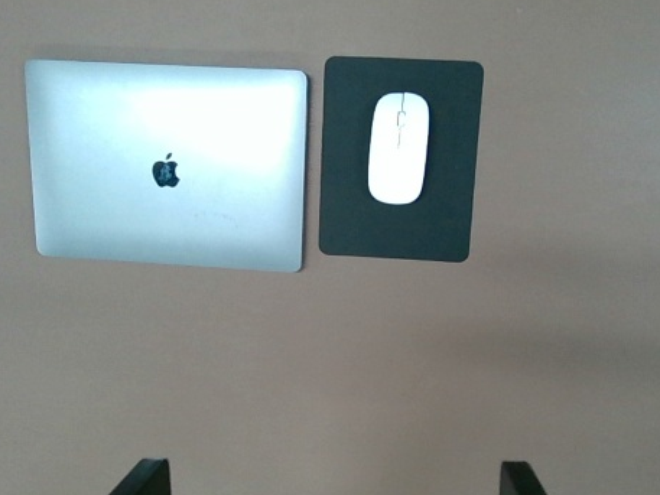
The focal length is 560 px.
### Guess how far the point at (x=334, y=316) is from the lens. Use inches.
24.8in.

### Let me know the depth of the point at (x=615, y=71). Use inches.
22.0in.

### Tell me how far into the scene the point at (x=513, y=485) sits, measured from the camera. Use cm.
13.1cm.

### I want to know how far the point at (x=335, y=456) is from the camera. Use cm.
65.5cm.

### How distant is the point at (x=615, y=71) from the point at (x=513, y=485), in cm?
54.7cm.

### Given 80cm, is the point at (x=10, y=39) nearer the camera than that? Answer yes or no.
Yes.

